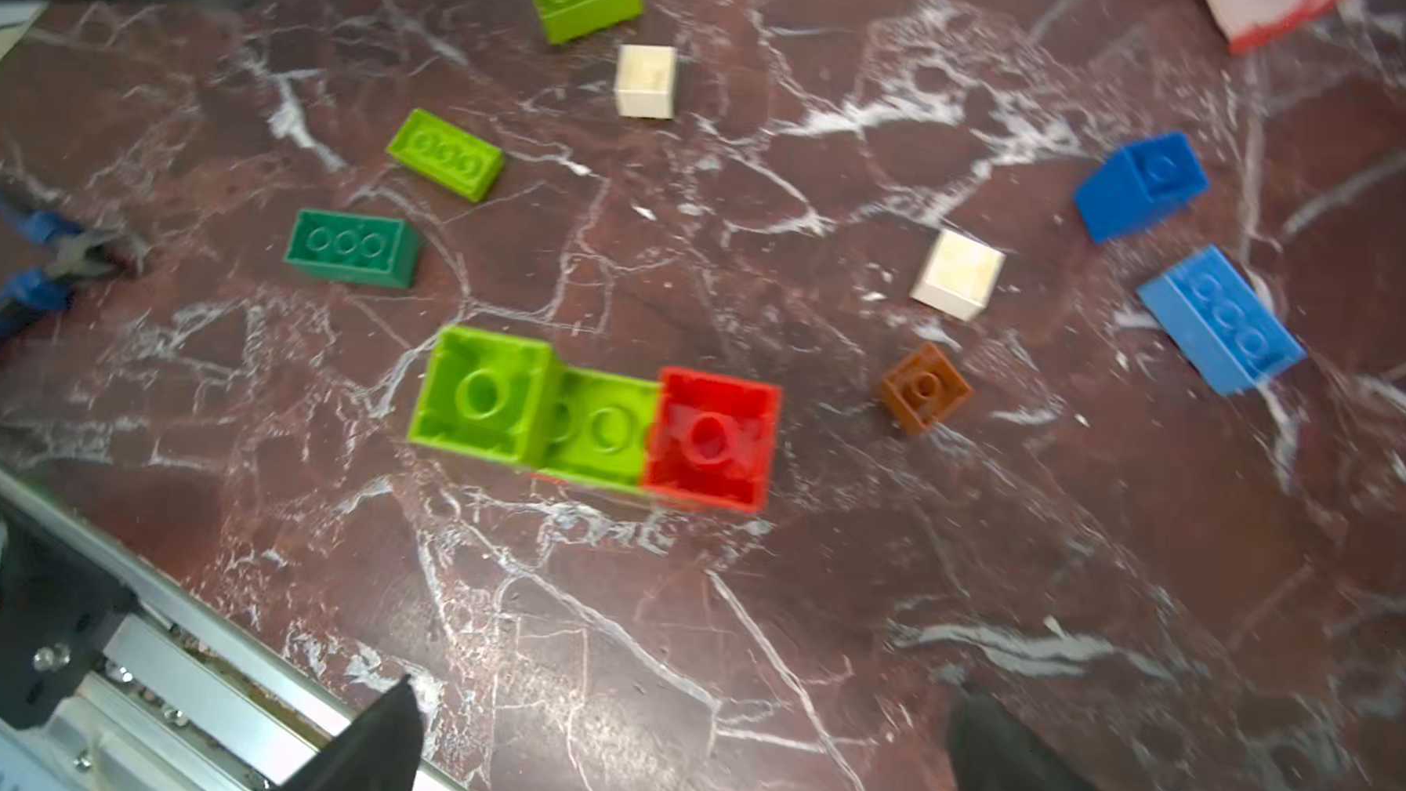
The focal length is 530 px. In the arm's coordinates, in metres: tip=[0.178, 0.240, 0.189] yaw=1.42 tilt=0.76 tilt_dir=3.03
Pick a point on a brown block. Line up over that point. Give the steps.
Brown block: at (925, 387)
Spot straight below the gripper: (695, 628)
Gap right in the picture ≈ 0.118 m
Gap up in the picture ≈ 0.111 m
Picture right, in the arm's axes = (cos(yaw), sin(yaw)) = (cos(1.42), sin(1.42)) = (0.150, 0.989)
Picture up, in the arm's axes = (-sin(yaw), cos(yaw)) = (-0.989, 0.150)
Move = gap right × picture right + gap up × picture up = 0.118 × (0.150, 0.989) + 0.111 × (-0.989, 0.150) = (-0.092, 0.133) m
Target = tip + move = (0.178, 0.240) + (-0.092, 0.133) = (0.086, 0.373) m
Distance to move = √((-0.092)² + 0.133²) = 0.162 m
Lined up to begin with (within 0.02 m)? 0.162 ≥ 0.02, so no
